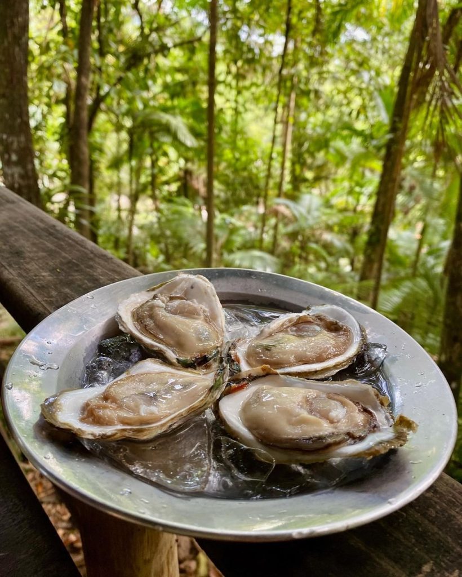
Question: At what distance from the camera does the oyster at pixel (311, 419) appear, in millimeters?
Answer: 261

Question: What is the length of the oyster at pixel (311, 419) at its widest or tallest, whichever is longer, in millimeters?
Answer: 95

